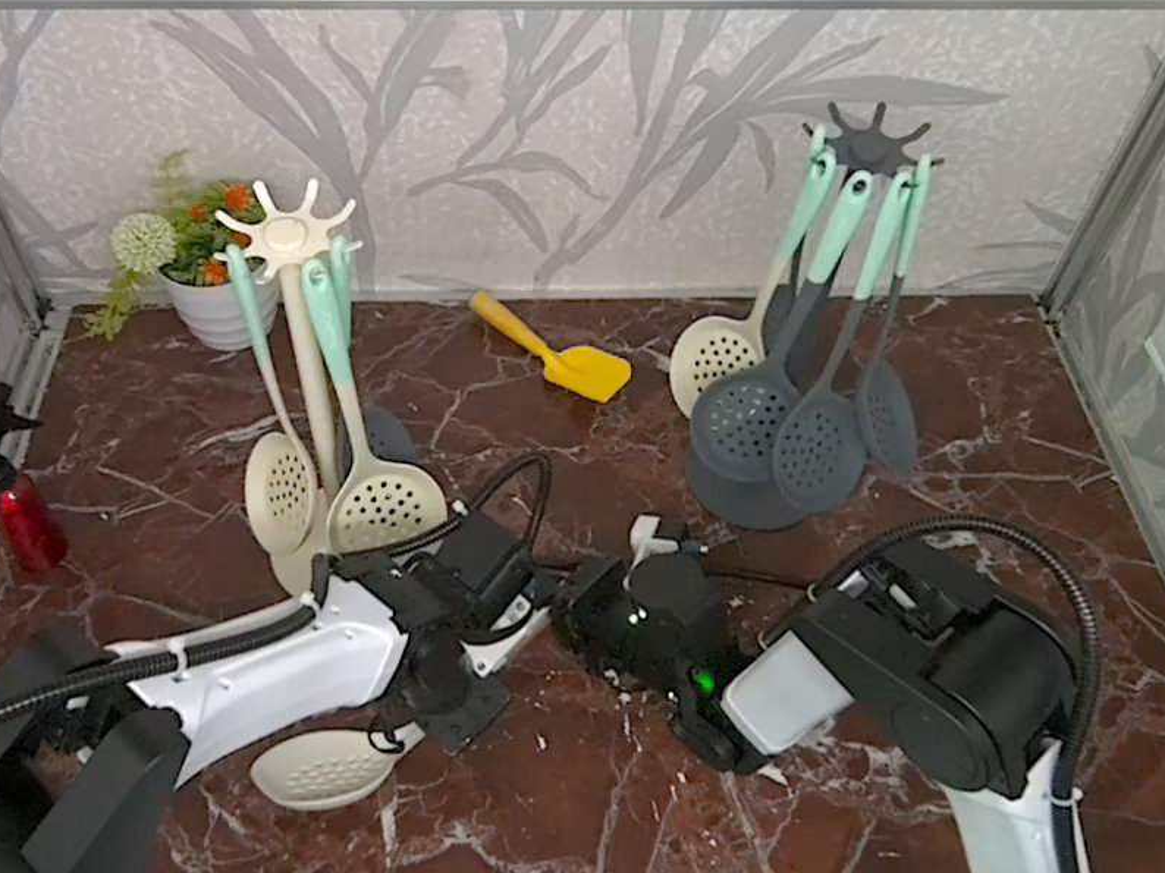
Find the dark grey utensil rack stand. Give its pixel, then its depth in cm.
(876, 148), 77.2 cm
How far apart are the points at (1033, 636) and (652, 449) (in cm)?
54.8
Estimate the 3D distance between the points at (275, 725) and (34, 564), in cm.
55.5
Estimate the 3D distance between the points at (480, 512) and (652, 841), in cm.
31.9
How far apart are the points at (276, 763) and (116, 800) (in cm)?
43.1
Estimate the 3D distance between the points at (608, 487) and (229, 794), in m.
0.445
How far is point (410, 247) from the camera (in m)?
1.217
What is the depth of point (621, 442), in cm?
110.7
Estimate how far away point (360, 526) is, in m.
0.882
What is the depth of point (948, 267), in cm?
125.4
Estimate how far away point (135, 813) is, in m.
0.455
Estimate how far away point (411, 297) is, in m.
1.240
